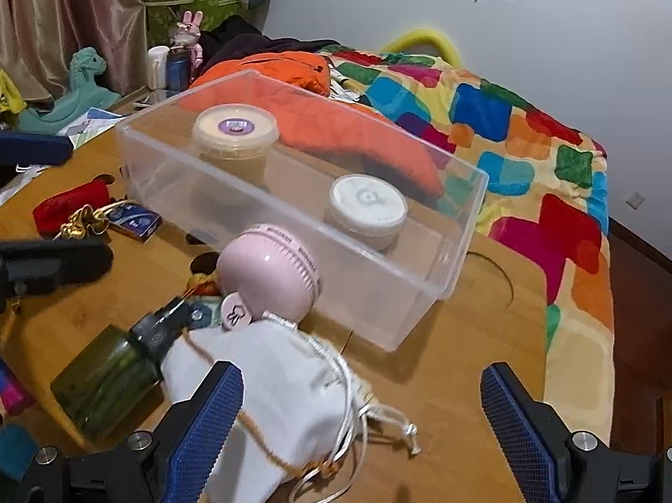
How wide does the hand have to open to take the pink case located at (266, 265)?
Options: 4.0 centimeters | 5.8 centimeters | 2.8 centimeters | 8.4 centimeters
5.8 centimeters
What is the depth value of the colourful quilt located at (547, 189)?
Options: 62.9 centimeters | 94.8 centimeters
62.9 centimeters
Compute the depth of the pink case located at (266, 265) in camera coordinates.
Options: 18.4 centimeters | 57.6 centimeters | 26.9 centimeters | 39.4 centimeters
18.4 centimeters
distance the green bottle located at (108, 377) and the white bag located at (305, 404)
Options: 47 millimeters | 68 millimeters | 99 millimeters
99 millimeters
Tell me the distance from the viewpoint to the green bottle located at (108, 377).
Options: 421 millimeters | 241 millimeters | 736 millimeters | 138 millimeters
138 millimeters
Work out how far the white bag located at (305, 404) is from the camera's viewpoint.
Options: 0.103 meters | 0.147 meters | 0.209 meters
0.147 meters
